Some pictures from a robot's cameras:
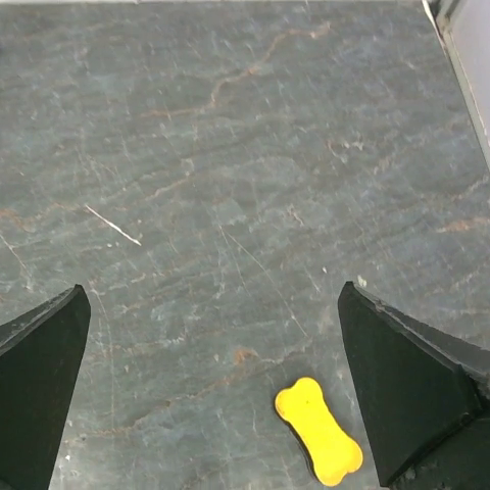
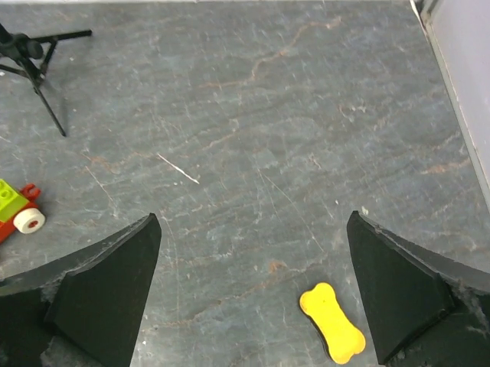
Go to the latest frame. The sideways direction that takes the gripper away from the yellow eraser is left.
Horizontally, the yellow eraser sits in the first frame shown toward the right.
